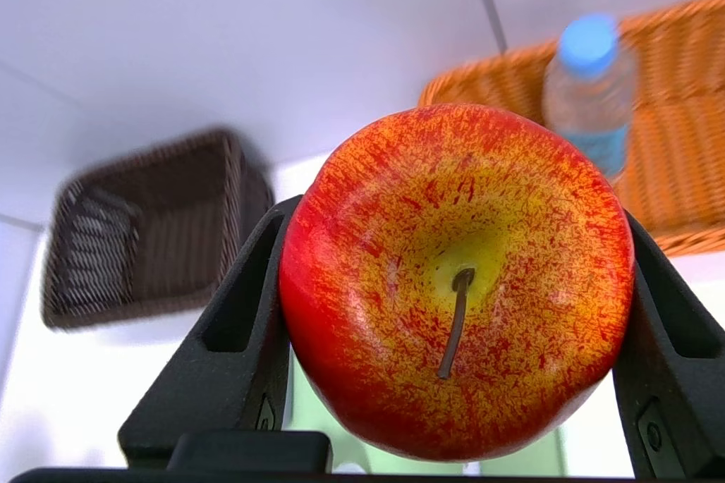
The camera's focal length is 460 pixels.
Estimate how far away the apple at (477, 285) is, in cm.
9.2
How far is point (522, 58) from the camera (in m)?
0.41
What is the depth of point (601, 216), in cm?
9.1
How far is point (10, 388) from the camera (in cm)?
68.7
